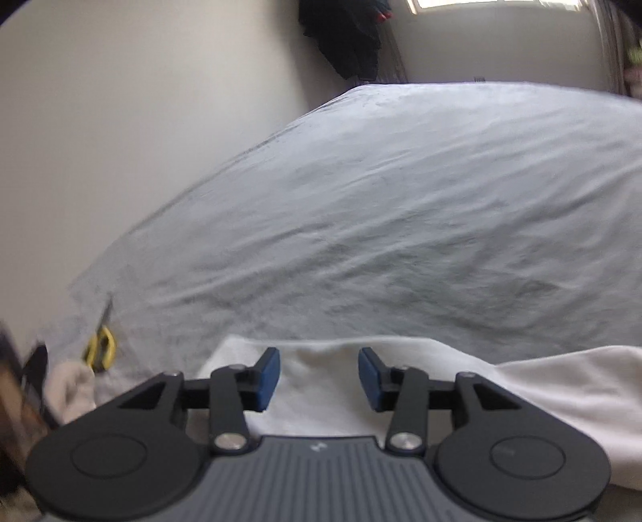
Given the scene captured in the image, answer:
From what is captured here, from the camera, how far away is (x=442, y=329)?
0.20 metres

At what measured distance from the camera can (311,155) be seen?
0.60 metres

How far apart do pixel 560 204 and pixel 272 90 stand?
5.760ft

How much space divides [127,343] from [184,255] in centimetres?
17.5

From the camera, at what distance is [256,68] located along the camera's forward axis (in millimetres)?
1400

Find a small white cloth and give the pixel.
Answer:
[68,385]

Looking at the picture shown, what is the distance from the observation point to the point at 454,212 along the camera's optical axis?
29.6cm

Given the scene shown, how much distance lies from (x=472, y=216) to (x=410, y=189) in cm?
10.4

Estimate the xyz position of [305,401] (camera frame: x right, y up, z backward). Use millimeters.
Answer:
(-9, -82, -198)

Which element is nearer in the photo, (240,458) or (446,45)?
(240,458)

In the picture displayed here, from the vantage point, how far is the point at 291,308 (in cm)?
27.6

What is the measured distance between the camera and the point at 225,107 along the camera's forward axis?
134.9cm

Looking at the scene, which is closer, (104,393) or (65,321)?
(104,393)

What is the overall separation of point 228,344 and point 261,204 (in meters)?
0.29

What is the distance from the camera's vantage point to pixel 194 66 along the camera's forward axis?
1.14 m

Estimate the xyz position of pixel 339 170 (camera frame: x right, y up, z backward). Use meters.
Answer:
(0.036, 0.191, -0.483)

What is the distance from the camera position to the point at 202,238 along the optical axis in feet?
1.56

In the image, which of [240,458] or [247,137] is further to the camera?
[247,137]
